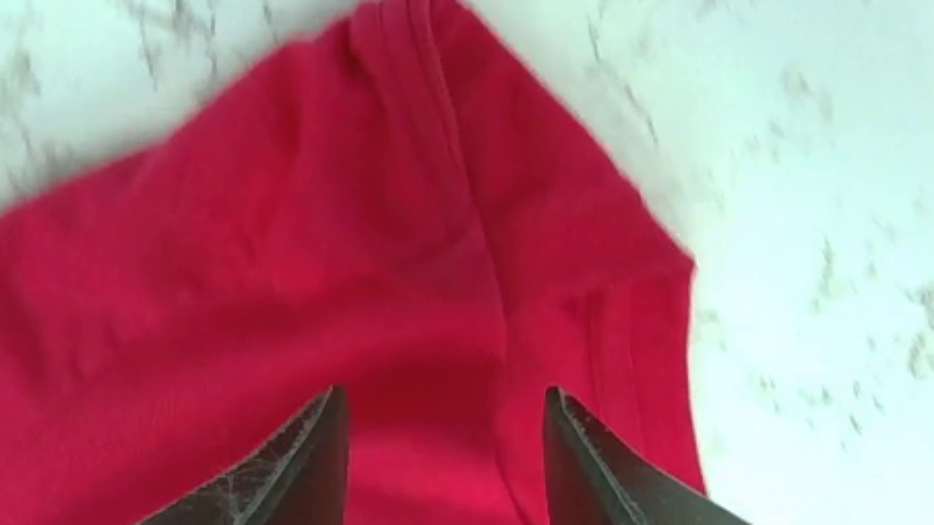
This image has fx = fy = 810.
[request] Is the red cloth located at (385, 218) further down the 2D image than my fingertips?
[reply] no
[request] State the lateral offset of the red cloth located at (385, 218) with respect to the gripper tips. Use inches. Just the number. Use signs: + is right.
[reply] -0.5
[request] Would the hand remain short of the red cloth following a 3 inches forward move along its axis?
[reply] no
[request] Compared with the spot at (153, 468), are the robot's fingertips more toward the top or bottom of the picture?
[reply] top
